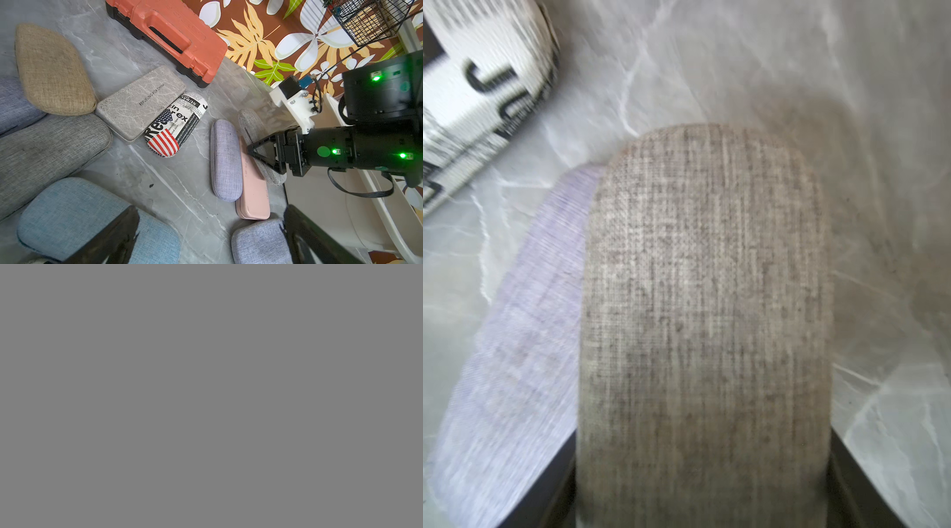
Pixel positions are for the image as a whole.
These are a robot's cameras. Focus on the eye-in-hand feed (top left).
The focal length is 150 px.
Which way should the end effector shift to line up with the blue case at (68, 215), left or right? Left.
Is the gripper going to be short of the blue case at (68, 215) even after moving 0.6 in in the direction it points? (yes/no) Yes.
